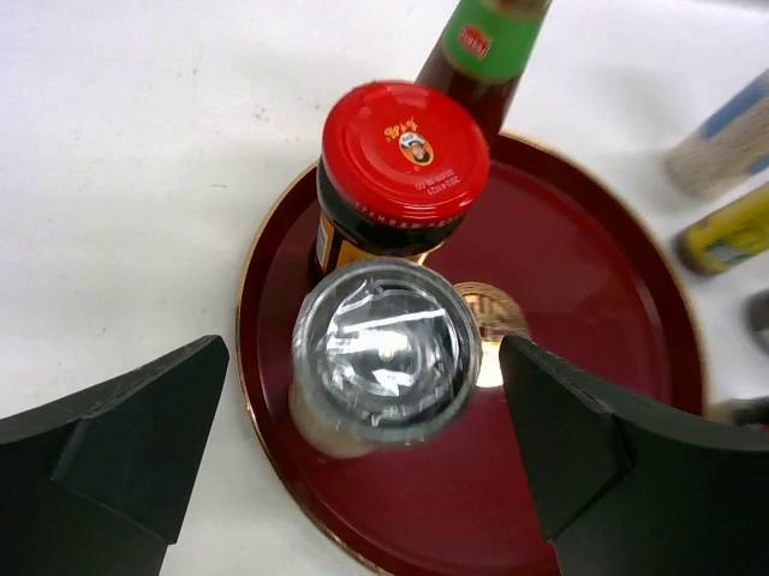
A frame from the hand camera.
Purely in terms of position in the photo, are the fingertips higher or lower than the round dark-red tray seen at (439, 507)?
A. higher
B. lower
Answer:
A
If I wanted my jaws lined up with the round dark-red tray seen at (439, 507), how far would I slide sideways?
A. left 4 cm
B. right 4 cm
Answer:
B
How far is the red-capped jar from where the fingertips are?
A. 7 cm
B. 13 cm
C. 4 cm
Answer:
A
